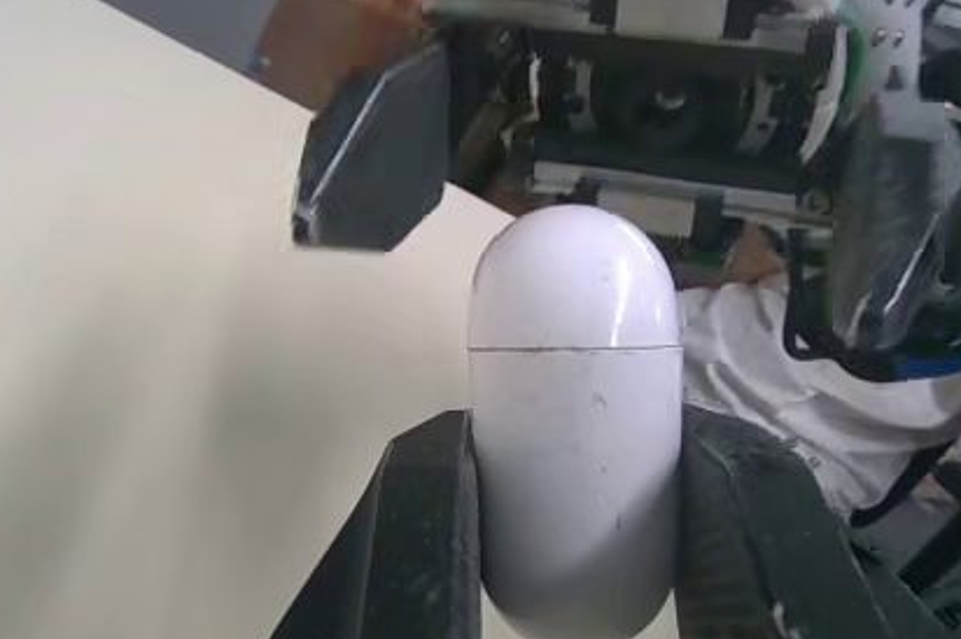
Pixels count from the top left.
From where this photo was taken, how far away is the rounded lid?
(a) 0.085 m
(b) 0.045 m
(c) 0.024 m
a
How much is the width of the rounded lid?
0.019 m
